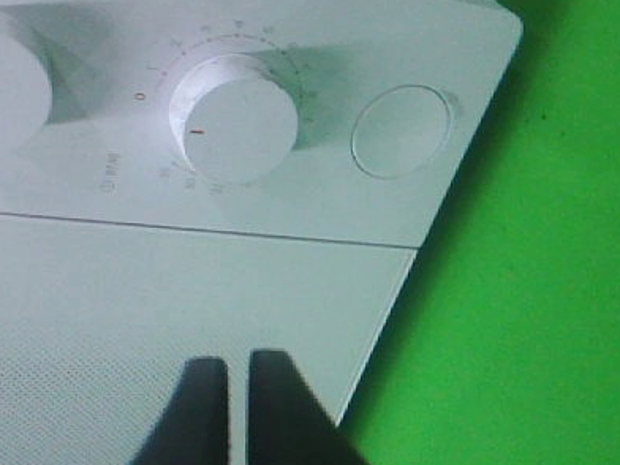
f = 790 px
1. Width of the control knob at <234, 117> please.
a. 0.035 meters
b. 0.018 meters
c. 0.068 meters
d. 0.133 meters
a.
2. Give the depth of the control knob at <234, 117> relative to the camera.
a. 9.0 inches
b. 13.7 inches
a.
